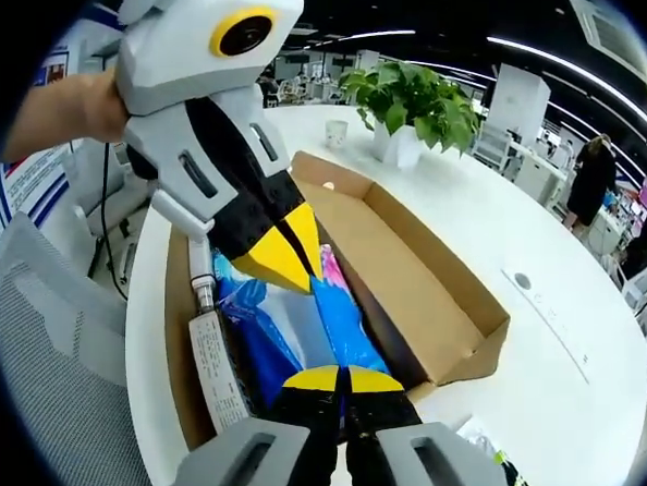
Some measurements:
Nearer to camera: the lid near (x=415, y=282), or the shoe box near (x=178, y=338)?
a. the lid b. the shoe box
b.
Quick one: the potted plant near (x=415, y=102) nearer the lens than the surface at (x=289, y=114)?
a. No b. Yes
b.
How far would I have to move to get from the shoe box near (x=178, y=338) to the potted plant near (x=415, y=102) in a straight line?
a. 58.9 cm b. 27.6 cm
a.
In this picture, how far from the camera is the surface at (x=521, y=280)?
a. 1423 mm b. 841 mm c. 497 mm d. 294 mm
d.
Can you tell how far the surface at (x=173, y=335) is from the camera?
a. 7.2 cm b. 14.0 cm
b.
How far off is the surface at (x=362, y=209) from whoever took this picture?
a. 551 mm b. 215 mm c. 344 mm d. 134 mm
c.
